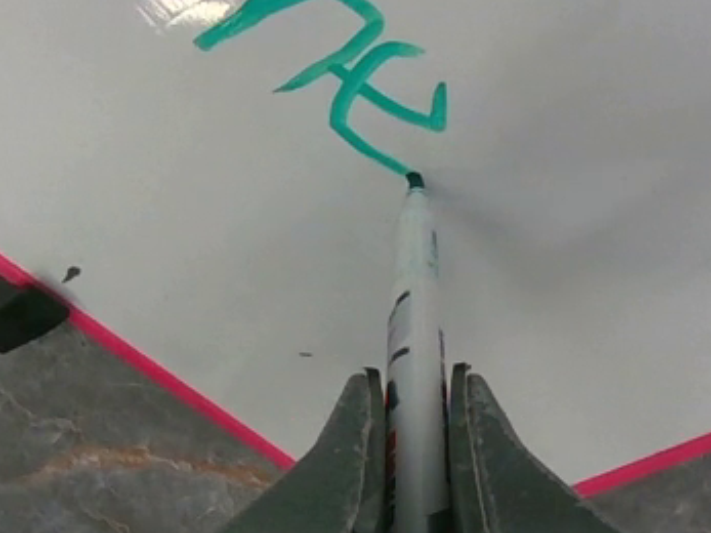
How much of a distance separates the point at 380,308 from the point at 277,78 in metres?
0.064

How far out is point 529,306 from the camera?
202mm

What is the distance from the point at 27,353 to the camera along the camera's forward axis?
10.44 inches

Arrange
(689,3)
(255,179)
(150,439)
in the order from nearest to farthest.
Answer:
(689,3)
(255,179)
(150,439)

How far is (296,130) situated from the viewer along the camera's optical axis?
18.4 centimetres

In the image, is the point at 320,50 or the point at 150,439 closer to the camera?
the point at 320,50

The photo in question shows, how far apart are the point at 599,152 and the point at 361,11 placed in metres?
0.053

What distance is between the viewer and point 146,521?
28.9 centimetres

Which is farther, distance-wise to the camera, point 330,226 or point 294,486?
point 330,226

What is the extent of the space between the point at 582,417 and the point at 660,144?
3.35 inches

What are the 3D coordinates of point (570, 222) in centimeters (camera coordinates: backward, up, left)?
(-18.4, 0.9, -4.6)

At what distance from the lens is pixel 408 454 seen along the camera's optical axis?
0.329 ft

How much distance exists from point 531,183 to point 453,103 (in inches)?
0.94

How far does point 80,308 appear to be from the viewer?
0.238 metres

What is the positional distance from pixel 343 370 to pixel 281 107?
0.079m

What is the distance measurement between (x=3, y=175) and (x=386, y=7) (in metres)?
0.102

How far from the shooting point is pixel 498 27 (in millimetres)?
158

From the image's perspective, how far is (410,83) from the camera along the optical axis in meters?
0.170

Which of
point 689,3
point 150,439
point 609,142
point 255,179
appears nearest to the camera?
point 689,3

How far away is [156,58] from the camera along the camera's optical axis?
180 millimetres

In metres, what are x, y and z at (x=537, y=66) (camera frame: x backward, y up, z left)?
(-0.161, 0.037, -0.034)

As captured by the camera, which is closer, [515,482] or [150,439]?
[515,482]

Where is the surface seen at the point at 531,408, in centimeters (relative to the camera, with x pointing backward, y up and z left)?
(-22.7, -3.7, -4.6)
